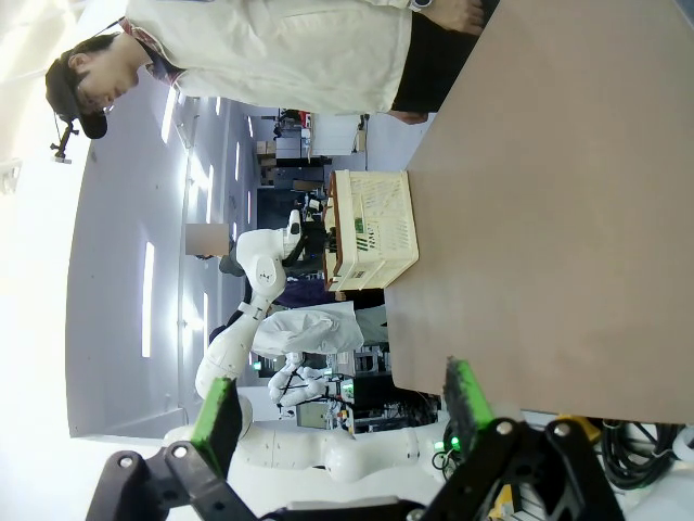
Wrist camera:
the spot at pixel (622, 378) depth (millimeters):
320
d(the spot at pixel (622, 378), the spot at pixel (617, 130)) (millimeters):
250
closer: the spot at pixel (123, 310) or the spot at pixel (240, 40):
spot at pixel (240, 40)
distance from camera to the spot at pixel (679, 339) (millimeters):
250
